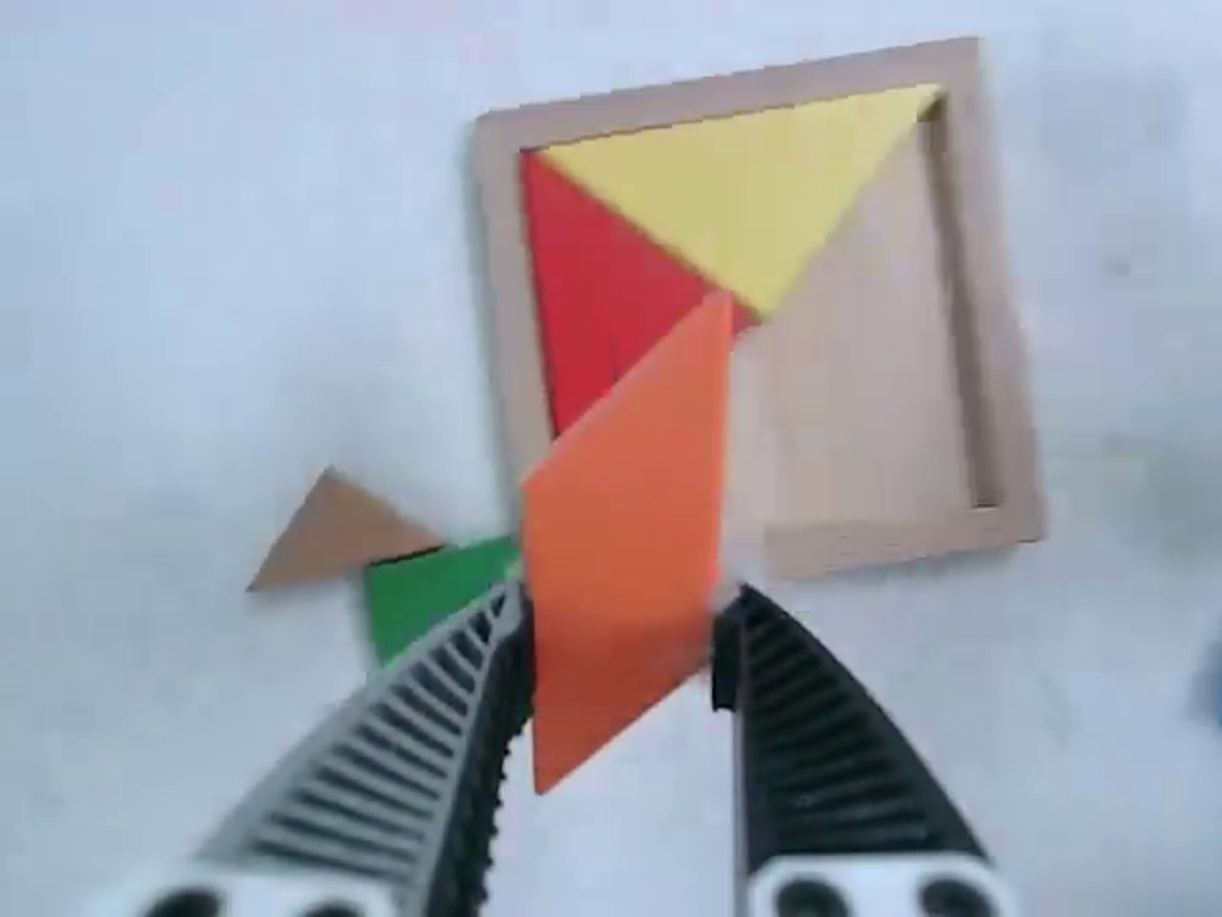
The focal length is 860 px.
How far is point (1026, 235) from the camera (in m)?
0.206
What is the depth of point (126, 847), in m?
0.211
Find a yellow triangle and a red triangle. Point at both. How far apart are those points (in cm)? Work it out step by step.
Yellow triangle: at (755, 170), depth ≈ 20.4 cm
Red triangle: at (604, 304), depth ≈ 20.3 cm
Offset across the image ≈ 4.8 cm
Depth offset = 20.4 - 20.3 = 0.1 cm
Straight-line distance = √(offset across the image² + depth offset²) = √(4.8² + 0.1²) = 4.8 cm
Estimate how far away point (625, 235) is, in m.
0.203
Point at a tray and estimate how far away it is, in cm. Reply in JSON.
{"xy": [999, 384], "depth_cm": 20.1}
